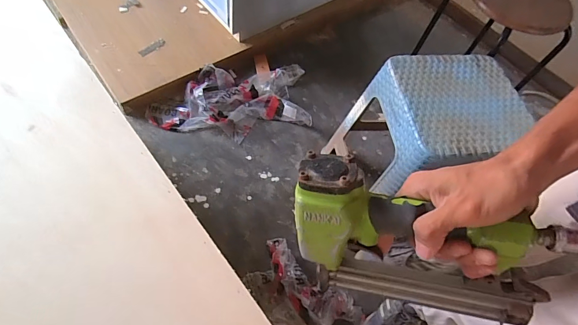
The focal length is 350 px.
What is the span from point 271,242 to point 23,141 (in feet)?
2.216

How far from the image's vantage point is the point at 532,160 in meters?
0.293

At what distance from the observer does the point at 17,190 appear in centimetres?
40.1

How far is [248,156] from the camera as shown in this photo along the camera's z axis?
3.714 ft

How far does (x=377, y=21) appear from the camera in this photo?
1.514m

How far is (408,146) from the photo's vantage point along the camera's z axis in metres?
0.721

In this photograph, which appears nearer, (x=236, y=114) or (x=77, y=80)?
(x=77, y=80)

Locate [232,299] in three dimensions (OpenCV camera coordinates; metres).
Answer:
(-0.063, 0.150, 0.380)

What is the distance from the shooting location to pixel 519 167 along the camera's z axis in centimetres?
29.1

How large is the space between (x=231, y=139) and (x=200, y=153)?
115 mm

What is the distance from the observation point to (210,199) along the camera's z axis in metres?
1.042

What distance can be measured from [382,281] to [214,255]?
0.188 metres

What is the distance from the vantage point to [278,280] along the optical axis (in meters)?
0.917

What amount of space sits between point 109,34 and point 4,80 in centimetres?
84.9

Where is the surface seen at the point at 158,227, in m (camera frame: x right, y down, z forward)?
(-0.157, 0.078, 0.407)

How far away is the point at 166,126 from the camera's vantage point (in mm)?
1137

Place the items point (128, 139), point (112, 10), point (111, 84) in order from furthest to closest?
point (112, 10)
point (111, 84)
point (128, 139)

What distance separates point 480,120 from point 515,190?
513 millimetres

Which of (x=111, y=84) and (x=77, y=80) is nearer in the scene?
(x=77, y=80)

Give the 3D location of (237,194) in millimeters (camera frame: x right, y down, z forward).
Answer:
(-162, 98, 1063)

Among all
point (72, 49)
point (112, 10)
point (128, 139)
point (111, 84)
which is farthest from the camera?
point (112, 10)

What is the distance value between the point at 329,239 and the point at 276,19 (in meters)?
1.343

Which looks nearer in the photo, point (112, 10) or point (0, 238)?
point (0, 238)
